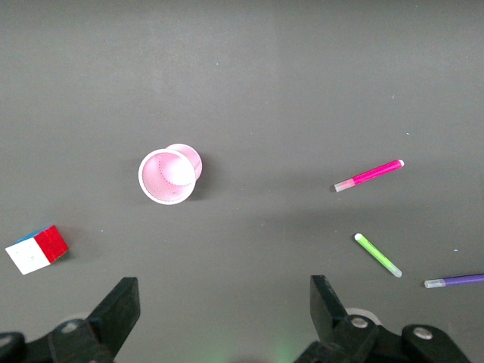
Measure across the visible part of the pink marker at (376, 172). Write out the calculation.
Physical size ≈ 13.9 cm
Edge pixels: (333, 190), (403, 162)
Apparent size = √((403 - 333)² + (190 - 162)²) = 75 px
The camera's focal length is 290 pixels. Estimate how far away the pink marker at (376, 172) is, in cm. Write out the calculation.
Depth = focal length · physical size / apparent size = 290 · 13.9 / 75 = 53.7 cm
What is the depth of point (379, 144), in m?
0.543
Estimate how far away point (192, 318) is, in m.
0.641
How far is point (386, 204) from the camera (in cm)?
57.3
